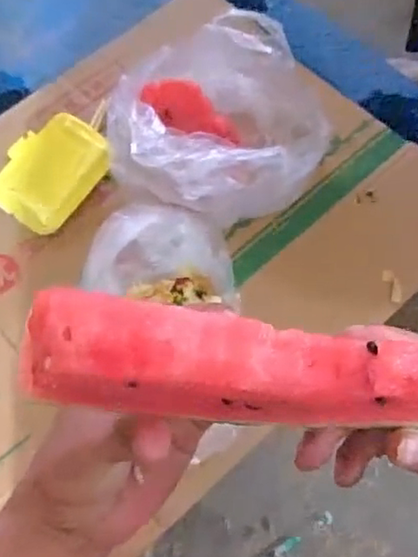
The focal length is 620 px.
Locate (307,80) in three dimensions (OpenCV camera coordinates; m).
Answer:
(0.136, -0.271, 0.850)

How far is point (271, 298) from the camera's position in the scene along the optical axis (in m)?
0.832

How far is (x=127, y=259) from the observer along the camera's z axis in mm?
769

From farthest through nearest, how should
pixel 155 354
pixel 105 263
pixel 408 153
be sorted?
pixel 408 153
pixel 105 263
pixel 155 354

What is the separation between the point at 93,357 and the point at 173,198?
0.601 m

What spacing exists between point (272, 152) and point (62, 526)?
1.630ft

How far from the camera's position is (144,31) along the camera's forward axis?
961mm

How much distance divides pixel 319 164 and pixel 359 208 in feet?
0.273

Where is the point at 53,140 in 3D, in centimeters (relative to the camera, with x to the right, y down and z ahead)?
(-20.8, -18.5, 85.5)

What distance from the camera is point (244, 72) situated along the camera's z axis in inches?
34.64

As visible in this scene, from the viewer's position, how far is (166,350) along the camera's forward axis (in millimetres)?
182

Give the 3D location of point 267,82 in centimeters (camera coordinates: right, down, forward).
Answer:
(8.2, -27.1, 86.3)

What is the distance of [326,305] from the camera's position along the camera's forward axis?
846 mm

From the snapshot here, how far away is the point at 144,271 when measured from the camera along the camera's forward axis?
0.785 m

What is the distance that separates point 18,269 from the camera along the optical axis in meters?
0.832

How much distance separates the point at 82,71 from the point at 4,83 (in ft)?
0.498

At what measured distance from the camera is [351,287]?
0.847m

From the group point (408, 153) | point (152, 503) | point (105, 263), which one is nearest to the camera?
point (152, 503)

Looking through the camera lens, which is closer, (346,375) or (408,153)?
(346,375)

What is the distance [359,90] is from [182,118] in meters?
0.297

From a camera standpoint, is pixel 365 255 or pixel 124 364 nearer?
pixel 124 364

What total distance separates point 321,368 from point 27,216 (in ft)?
2.285

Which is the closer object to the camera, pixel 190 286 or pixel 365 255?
pixel 190 286
